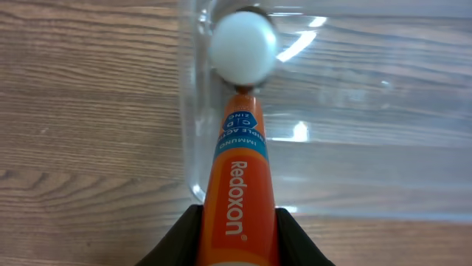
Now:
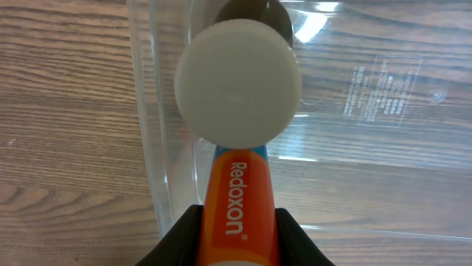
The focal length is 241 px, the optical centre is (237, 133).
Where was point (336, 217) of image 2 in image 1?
[319, 192]
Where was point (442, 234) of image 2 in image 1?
[406, 205]
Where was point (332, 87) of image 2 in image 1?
[309, 80]
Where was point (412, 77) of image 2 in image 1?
[367, 71]
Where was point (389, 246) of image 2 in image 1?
[365, 218]
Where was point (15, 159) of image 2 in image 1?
[45, 146]
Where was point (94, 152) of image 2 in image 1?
[115, 138]
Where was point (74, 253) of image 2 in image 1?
[86, 237]
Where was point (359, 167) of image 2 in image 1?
[334, 146]
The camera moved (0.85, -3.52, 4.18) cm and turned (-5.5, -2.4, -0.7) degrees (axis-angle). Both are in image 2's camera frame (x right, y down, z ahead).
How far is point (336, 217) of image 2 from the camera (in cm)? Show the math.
Match in image 1: (319, 192)
Lens distortion: small
Without the rotation = (319, 192) rotated by (5.5, 2.4, 0.7) degrees = (328, 170)
Parallax in y = 170 - 217 = -47 px
Pixels from centre = 170 - 133 = 37 px
Depth = (focal length * move down - pixels from centre * move ahead) / parallax = (241 * (-3.52) - 37 * 4.18) / (-47) = (-848.32 - 154.66) / (-47) = -1002.98 / (-47) = 21.3 cm
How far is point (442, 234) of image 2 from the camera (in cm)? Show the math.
Match in image 1: (406, 205)
Lens distortion: small
Without the rotation = (406, 205) rotated by (5.5, 2.4, 0.7) degrees = (416, 184)
Parallax in y = 184 - 234 = -50 px
Pixels from centre = 184 - 133 = 51 px
Depth = (focal length * move down - pixels from centre * move ahead) / parallax = (241 * (-3.52) - 51 * 4.18) / (-50) = (-848.32 - 213.18) / (-50) = -1061.5 / (-50) = 21.2 cm
